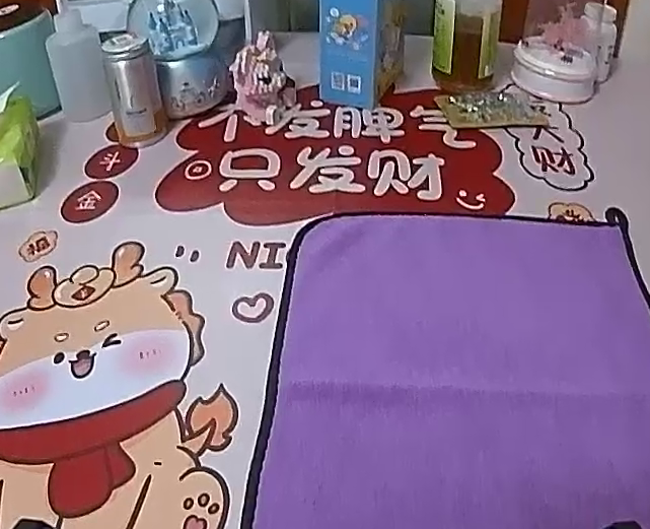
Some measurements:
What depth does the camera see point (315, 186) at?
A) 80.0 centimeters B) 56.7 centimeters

B

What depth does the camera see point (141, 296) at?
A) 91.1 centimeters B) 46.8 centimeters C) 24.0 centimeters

B

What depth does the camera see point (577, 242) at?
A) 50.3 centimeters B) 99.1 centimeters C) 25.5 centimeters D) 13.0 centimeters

A

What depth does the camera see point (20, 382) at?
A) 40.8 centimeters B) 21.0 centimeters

A

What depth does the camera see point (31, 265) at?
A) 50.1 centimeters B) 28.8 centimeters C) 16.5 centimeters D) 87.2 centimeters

A

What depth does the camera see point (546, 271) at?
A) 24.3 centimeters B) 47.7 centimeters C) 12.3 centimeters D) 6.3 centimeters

B

